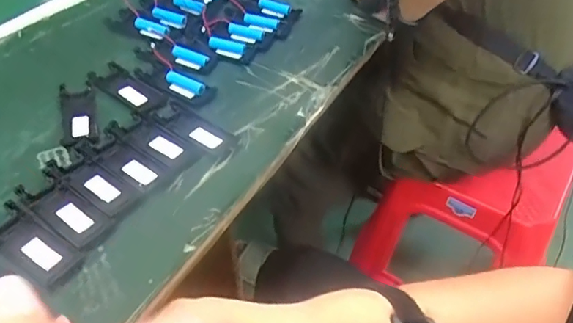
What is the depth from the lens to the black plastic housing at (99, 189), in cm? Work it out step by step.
Opposite edges: (58, 179), (140, 193)
Real span across the view ≈ 8.1 cm
Span in pixels = √((140 − 58)² + (193 − 179)²) = 83 px
Focal length ≈ 510 px
Depth = focal length × real span ÷ span in pixels = 510 × 8.1 ÷ 83 = 49.8 cm
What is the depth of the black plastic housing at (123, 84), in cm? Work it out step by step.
Opposite edges: (93, 72), (153, 109)
Real span across the view ≈ 8.4 cm
Span in pixels = √((153 − 93)² + (109 − 72)²) = 70 px
Depth = focal length × real span ÷ span in pixels = 510 × 8.4 ÷ 70 = 61.2 cm
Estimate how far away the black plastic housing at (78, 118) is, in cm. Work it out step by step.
Opposite edges: (63, 84), (66, 146)
Real span across the view ≈ 6.8 cm
Span in pixels = √((66 − 63)² + (146 − 84)²) = 62 px
Depth = focal length × real span ÷ span in pixels = 510 × 6.8 ÷ 62 = 55.9 cm
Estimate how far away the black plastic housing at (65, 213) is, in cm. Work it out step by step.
Opposite edges: (43, 194), (100, 237)
Real span across the view ≈ 6.6 cm
Span in pixels = √((100 − 43)² + (237 − 194)²) = 71 px
Depth = focal length × real span ÷ span in pixels = 510 × 6.6 ÷ 71 = 47.4 cm
